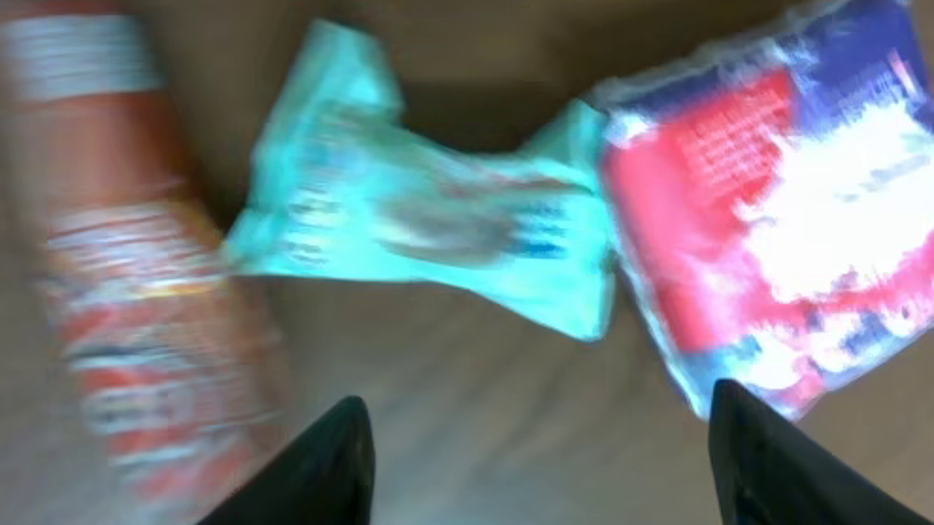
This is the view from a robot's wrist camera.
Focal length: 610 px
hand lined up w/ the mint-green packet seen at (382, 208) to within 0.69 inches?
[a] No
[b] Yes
[a] No
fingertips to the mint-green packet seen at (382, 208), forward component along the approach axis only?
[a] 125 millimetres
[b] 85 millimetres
[b] 85 millimetres
